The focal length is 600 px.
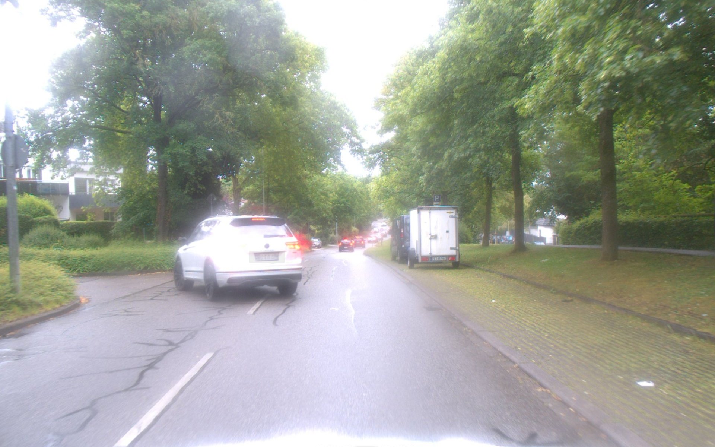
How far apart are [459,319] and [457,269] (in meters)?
10.2

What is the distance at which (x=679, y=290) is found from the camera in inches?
404

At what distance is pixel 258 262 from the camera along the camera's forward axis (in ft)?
37.3

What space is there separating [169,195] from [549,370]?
24211mm

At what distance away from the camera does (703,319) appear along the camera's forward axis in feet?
26.8

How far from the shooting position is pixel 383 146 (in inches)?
1748

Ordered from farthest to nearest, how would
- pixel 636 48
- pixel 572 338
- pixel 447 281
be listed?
pixel 447 281 > pixel 572 338 > pixel 636 48

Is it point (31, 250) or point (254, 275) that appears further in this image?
point (31, 250)

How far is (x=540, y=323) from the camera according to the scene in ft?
29.6

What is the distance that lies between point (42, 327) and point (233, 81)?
17643 mm

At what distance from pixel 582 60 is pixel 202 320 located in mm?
6516

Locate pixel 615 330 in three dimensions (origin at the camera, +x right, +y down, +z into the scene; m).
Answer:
(3.41, 1.43, 8.12)

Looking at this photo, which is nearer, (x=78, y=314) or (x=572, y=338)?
(x=572, y=338)

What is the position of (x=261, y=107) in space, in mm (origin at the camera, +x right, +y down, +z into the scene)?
(-4659, -4911, 27574)

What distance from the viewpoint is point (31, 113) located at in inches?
1009

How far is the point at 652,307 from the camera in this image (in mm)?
9309

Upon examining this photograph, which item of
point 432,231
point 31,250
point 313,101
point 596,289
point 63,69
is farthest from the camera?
point 313,101

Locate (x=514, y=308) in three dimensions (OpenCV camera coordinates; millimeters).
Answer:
(2605, 1471, 10401)

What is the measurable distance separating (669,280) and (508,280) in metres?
4.69

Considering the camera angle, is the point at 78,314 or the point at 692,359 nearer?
the point at 692,359

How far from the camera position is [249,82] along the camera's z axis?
26.0m

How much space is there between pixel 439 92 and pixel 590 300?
17.5 ft

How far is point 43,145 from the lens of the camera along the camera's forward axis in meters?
23.9
